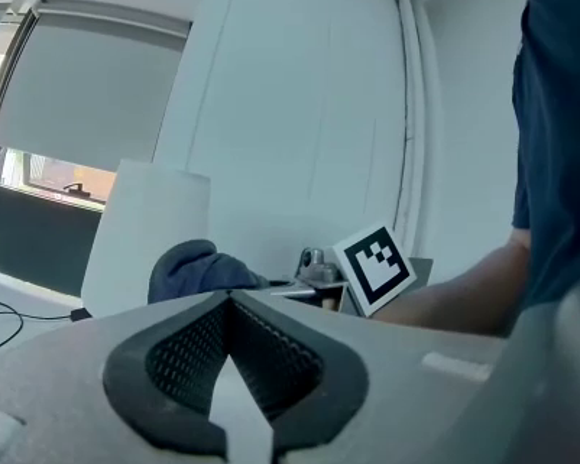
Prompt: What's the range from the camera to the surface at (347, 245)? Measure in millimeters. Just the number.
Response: 194

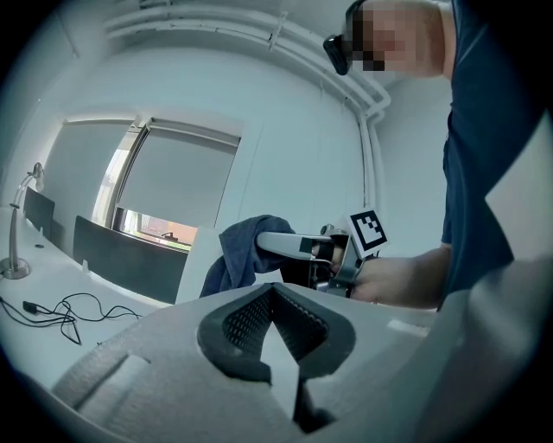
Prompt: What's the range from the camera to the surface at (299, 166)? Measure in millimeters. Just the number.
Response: 799

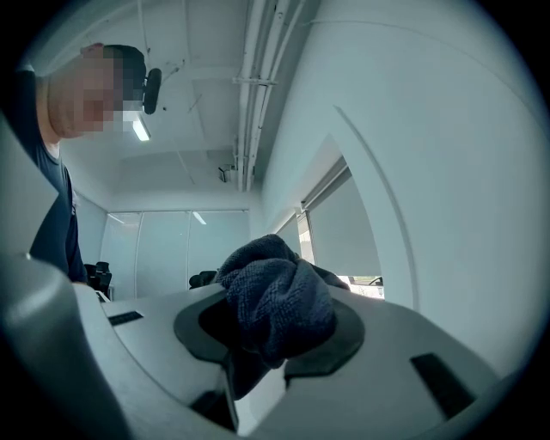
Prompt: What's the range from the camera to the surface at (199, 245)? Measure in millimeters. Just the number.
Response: 2308

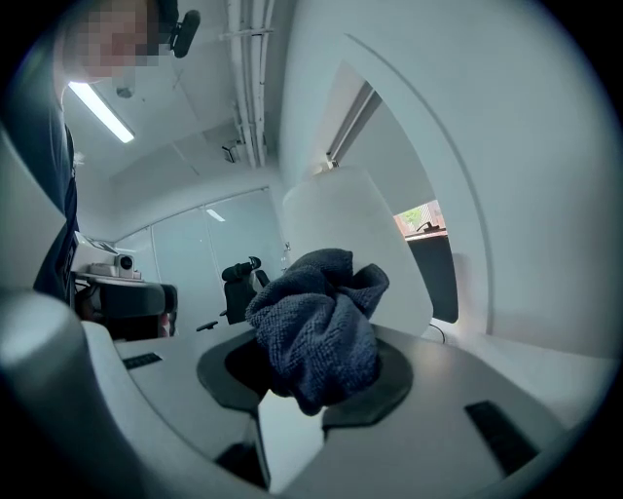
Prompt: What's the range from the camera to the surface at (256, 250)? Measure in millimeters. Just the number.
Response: 2438

